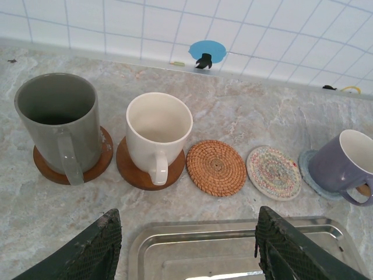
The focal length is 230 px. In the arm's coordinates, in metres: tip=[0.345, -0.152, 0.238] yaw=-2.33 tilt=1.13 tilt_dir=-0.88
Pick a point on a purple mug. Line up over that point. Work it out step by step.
Purple mug: at (347, 166)
Going straight down, the gripper lands at: (139, 277)
Error right in the image ≈ 0.296 m
Error up in the image ≈ 0.149 m
Image right, in the arm's axes = (cos(yaw), sin(yaw)) = (cos(-2.33), sin(-2.33)) = (-0.688, -0.725)
Image up, in the arm's axes = (-sin(yaw), cos(yaw)) = (0.725, -0.688)
Move = error right × image right + error up × image up = 0.296 × (-0.688, -0.725) + 0.149 × (0.725, -0.688) = (-0.096, -0.317) m
Target = tip + move = (0.345, -0.152) + (-0.096, -0.317) = (0.249, -0.469) m
Length of the move = √((-0.096)² + (-0.317)²) = 0.331 m
Lined up before moving (within 0.02 m)? 0.331 ≥ 0.02, so no
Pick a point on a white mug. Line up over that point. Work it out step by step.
White mug: at (159, 129)
Going straight down, the gripper lands at: (139, 277)
Error right in the image ≈ 0.001 m
Error up in the image ≈ 0.185 m
Image right, in the arm's axes = (cos(yaw), sin(yaw)) = (cos(-2.33), sin(-2.33)) = (-0.688, -0.725)
Image up, in the arm's axes = (-sin(yaw), cos(yaw)) = (0.725, -0.688)
Move = error right × image right + error up × image up = 0.001 × (-0.688, -0.725) + 0.185 × (0.725, -0.688) = (0.133, -0.128) m
Target = tip + move = (0.345, -0.152) + (0.133, -0.128) = (0.478, -0.280) m
Length of the move = √(0.133² + (-0.128)²) = 0.185 m
Lined up before moving (within 0.02 m)? 0.185 ≥ 0.02, so no
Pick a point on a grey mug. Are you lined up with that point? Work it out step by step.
Grey mug: at (58, 116)
Going straight down, the gripper lands at: (139, 277)
Error right in the image ≈ -0.134 m
Error up in the image ≈ 0.175 m
Image right, in the arm's axes = (cos(yaw), sin(yaw)) = (cos(-2.33), sin(-2.33)) = (-0.688, -0.725)
Image up, in the arm's axes = (-sin(yaw), cos(yaw)) = (0.725, -0.688)
Move = error right × image right + error up × image up = -0.134 × (-0.688, -0.725) + 0.175 × (0.725, -0.688) = (0.219, -0.023) m
Target = tip + move = (0.345, -0.152) + (0.219, -0.023) = (0.564, -0.175) m
Length of the move = √(0.219² + (-0.023)²) = 0.220 m
Lined up (within 0.02 m)? 0.220 ≥ 0.02, so no
